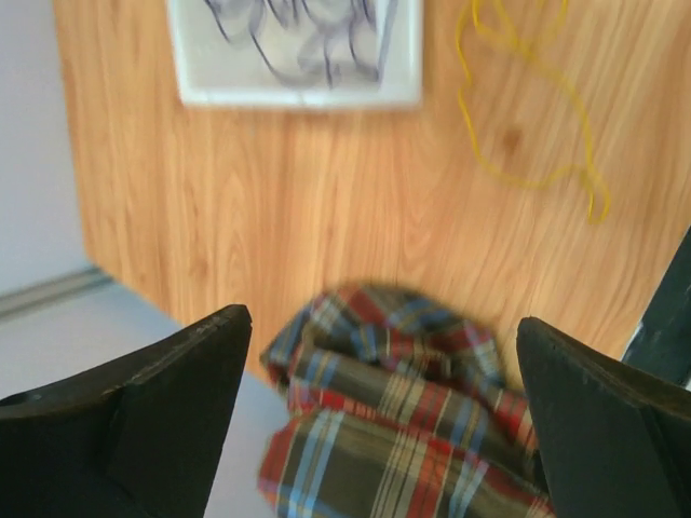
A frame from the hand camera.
Operator: Can you tell how far the surface at 439,407 is from the camera? Round it. Use a full sentence.
Robot: In this image, the depth of the surface at 439,407 is roughly 13 in.
Operator: Would the surface at 444,467 be more than 7 in from the camera in this shot? (Y/N)
Robot: Y.
Operator: depth from camera for the surface at 50,175
Round it. Use a full sentence.
Robot: The distance between the lens and the surface at 50,175 is 26 in.
Operator: What's the range from the camera to the surface at 22,39? Round it. Use a full sentence.
Robot: The range from the camera to the surface at 22,39 is 23 in.
